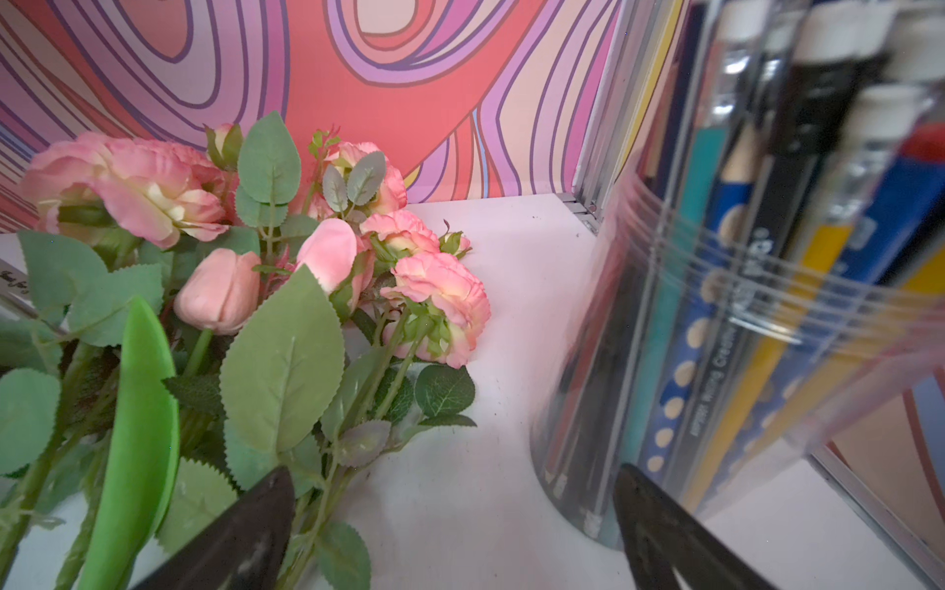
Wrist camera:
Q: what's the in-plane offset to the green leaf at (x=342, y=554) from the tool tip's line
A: Jog 4.9 centimetres left and 6.9 centimetres down.
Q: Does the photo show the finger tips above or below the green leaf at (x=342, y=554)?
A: In the photo, the finger tips are above the green leaf at (x=342, y=554).
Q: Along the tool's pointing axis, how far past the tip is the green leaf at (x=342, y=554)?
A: 1.7 centimetres.
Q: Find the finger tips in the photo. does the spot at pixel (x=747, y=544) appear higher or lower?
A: In the photo, the spot at pixel (x=747, y=544) appears lower than the finger tips.
